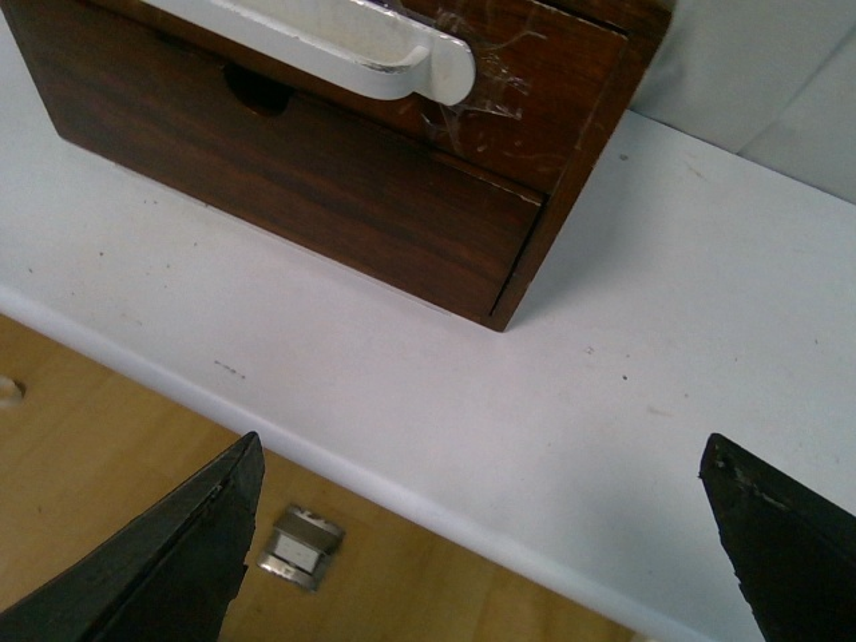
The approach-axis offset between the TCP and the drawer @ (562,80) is 16.4 cm.
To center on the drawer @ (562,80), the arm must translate right.
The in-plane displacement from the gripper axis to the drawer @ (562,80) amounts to 4.7 cm right and 4.8 cm up.
